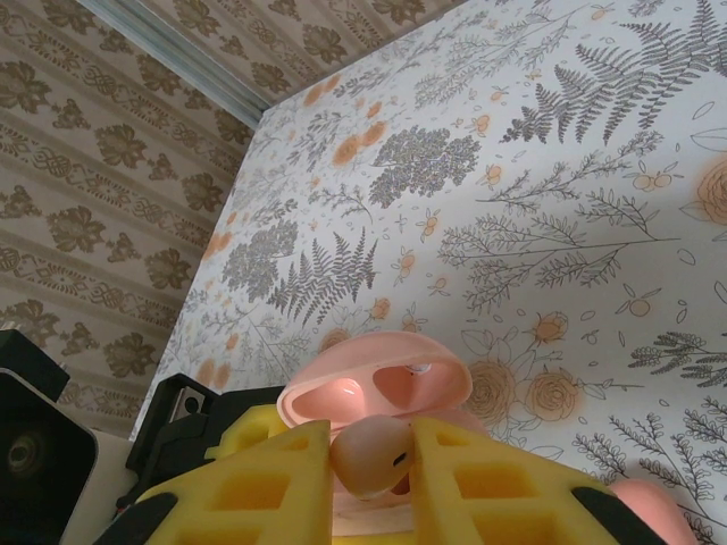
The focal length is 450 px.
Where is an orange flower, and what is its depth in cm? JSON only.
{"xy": [347, 150], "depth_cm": 50.1}
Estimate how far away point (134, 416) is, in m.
0.660
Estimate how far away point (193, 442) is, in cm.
13.2
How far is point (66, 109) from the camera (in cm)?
61.2
